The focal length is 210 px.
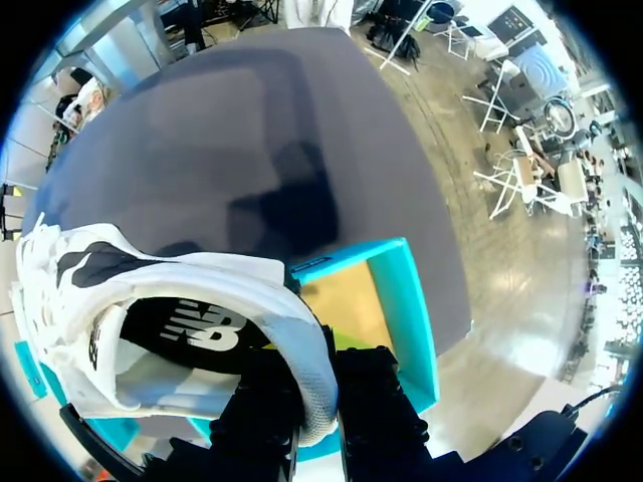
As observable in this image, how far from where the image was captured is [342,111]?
1.248 feet

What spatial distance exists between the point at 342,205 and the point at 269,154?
0.163 metres

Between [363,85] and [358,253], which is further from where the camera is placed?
[363,85]

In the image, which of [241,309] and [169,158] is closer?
[241,309]

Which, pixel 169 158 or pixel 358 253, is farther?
pixel 169 158

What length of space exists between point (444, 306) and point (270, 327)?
1.514 feet

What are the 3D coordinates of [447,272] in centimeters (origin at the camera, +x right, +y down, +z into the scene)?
(28.4, 6.0, 41.0)

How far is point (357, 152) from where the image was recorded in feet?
1.253

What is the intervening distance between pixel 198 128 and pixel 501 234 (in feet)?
7.350

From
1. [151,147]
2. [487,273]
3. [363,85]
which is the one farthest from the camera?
[487,273]

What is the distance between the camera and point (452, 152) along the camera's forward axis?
1.359 meters

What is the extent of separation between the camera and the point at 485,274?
1.386 metres

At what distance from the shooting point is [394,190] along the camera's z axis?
39.2 centimetres

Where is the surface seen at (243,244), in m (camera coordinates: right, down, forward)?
(-0.129, -0.002, 0.343)

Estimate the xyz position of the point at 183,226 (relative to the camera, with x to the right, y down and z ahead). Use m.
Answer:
(-0.246, -0.035, 0.325)

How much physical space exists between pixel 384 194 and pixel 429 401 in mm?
395

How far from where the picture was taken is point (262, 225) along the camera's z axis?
349mm

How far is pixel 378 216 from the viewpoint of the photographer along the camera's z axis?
384 millimetres

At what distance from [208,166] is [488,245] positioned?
77.49 inches

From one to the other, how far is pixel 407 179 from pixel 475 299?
5.156ft

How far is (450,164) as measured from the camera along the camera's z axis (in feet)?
4.419

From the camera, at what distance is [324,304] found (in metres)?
0.356

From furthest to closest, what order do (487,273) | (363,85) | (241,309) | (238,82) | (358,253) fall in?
(487,273)
(363,85)
(238,82)
(358,253)
(241,309)
